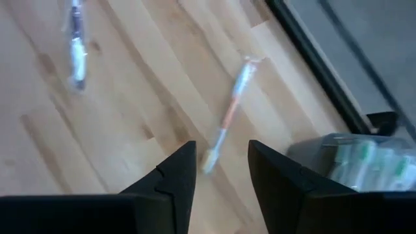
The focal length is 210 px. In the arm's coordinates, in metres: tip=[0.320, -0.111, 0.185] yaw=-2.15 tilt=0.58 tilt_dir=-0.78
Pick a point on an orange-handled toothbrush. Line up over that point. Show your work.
Orange-handled toothbrush: at (230, 112)
Spot straight below the gripper: (196, 156)
Gap right in the picture ≈ 0.048 m
Gap up in the picture ≈ 0.064 m
Picture right, in the arm's axes = (cos(yaw), sin(yaw)) = (cos(-2.15), sin(-2.15)) = (-0.547, -0.837)
Picture up, in the arm's axes = (-sin(yaw), cos(yaw)) = (0.837, -0.547)
Move = gap right · picture right + gap up · picture up = 0.048 · (-0.547, -0.837) + 0.064 · (0.837, -0.547) = (0.027, -0.075) m
Goal = tip + move = (0.320, -0.111) + (0.027, -0.075) = (0.347, -0.186) m
Distance to move = √(0.027² + (-0.075)²) = 0.080 m
Lined up to begin with (within 0.02 m)? 0.080 ≥ 0.02, so no
